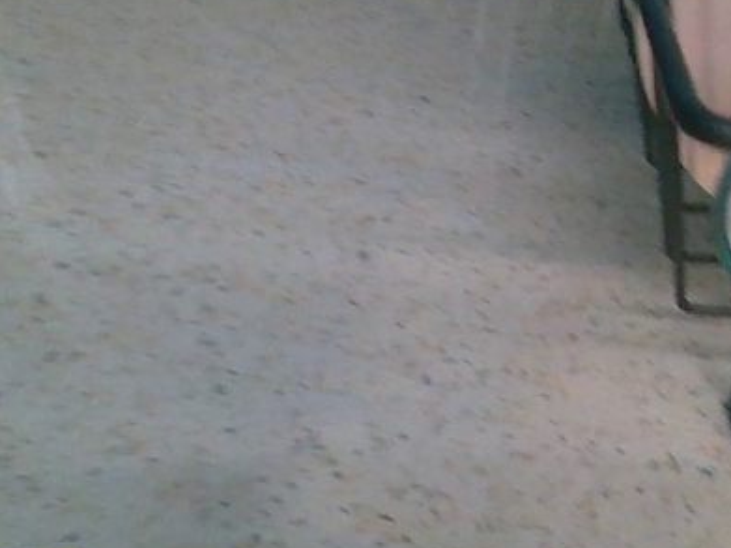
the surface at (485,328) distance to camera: 22.9 cm
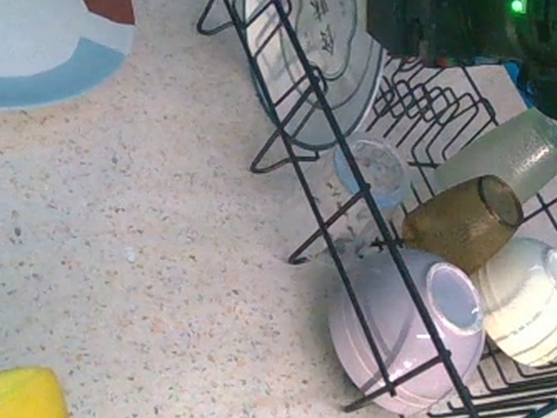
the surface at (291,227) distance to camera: 50.4 cm
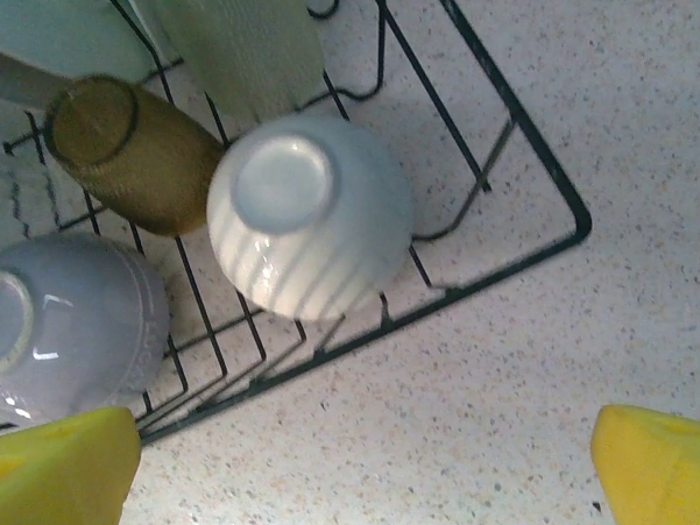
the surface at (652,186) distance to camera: 26.2 cm
